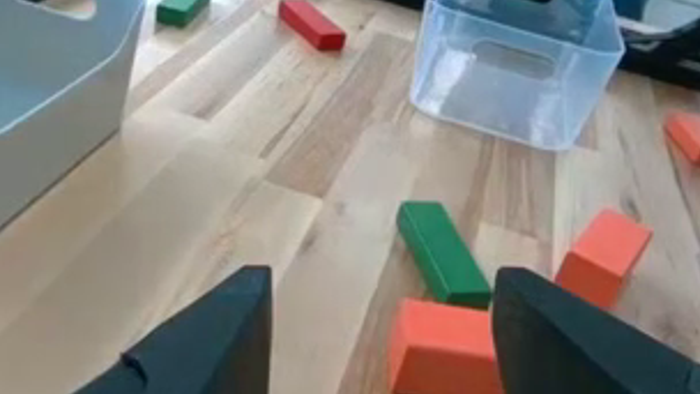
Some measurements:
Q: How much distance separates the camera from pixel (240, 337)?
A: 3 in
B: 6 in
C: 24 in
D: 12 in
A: A
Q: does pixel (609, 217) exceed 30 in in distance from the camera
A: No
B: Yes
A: A
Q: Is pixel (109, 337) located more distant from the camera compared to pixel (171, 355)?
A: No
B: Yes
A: B
